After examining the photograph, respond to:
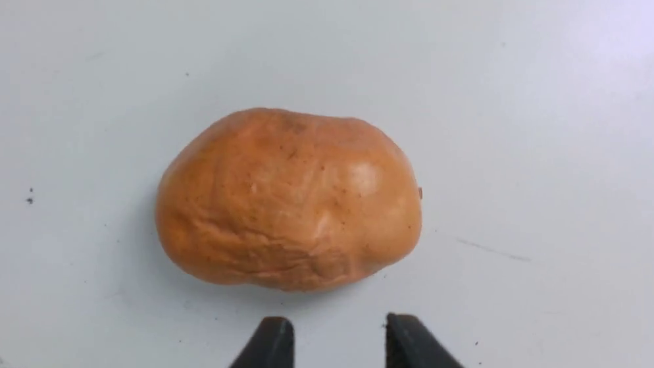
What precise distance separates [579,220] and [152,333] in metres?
0.170

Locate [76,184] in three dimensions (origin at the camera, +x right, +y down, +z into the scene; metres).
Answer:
(-0.100, 0.000, 0.238)

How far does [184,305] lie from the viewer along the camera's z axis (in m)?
0.233

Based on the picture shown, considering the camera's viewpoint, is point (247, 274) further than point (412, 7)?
No

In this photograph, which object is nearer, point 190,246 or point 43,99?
point 190,246

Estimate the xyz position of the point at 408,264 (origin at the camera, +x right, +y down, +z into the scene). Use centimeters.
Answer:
(3.1, 3.1, 22.9)

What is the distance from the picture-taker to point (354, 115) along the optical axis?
9.15 inches

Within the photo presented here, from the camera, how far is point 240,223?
17.9 centimetres

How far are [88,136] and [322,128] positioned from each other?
105mm

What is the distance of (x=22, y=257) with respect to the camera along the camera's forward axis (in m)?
0.238

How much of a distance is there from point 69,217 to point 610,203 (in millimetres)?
209

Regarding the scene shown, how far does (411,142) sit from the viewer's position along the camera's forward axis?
23.1 cm

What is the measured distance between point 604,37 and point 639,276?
9.0cm

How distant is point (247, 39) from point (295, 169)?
0.263ft

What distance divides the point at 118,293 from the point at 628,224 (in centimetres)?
19.7

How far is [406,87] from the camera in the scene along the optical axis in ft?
0.761

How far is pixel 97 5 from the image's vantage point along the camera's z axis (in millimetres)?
241

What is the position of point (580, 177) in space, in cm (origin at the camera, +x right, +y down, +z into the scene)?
(9.5, -0.2, 22.6)

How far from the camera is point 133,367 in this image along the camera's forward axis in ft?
0.767

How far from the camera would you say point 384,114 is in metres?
0.232
